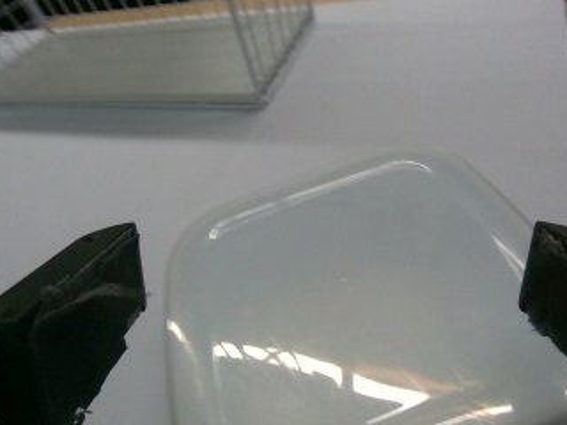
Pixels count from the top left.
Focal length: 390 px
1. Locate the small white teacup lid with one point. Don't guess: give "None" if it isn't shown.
None
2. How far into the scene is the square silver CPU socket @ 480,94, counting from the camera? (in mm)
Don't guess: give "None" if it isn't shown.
None
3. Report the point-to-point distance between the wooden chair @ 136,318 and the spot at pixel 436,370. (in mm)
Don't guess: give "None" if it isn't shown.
None
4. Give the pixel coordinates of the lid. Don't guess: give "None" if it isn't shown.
348,300
